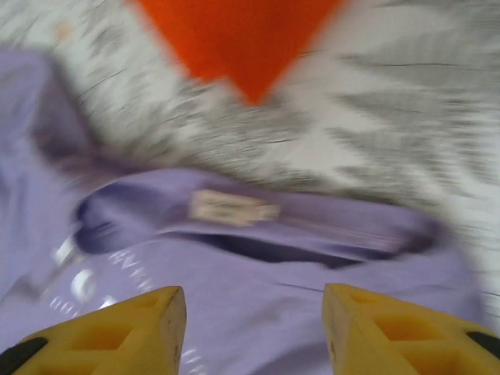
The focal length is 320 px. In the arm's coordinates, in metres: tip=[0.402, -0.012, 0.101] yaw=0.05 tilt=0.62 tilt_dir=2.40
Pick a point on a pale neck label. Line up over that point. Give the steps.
Pale neck label: at (232, 208)
Going straight down, the gripper lands at: (326, 241)
Error right in the picture ≈ -0.055 m
Error up in the picture ≈ 0.017 m
Picture right, in the arm's axes = (cos(yaw), sin(yaw)) = (cos(0.05), sin(0.05)) = (0.999, 0.050)
Picture up, in the arm's axes = (-sin(yaw), cos(yaw)) = (-0.050, 0.999)
Move = error right × picture right + error up × picture up = -0.055 × (0.999, 0.050) + 0.017 × (-0.050, 0.999) = (-0.056, 0.014) m
Target = tip + move = (0.402, -0.012) + (-0.056, 0.014) = (0.346, 0.002) m
Length of the move = √((-0.056)² + 0.014²) = 0.058 m
Lined up to begin with (within 0.02 m)? 0.058 ≥ 0.02, so no
